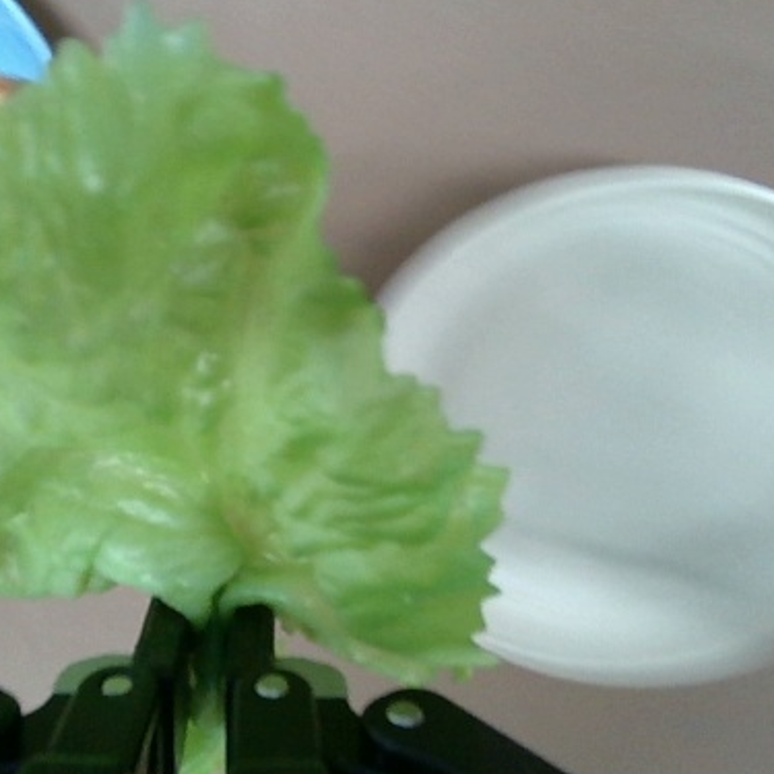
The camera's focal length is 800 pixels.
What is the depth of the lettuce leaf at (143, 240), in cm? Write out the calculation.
Actual size ≈ 9.1 cm
Endpoints: (73, 596), (186, 27)
Apparent size = √((186 - 73)² + (596 - 27)²) = 580 px
Depth = focal length × actual size / apparent size = 800 × 9.1 / 580 = 12.6 cm
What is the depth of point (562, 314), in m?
0.294
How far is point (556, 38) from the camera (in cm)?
26.7
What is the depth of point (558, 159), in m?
0.280
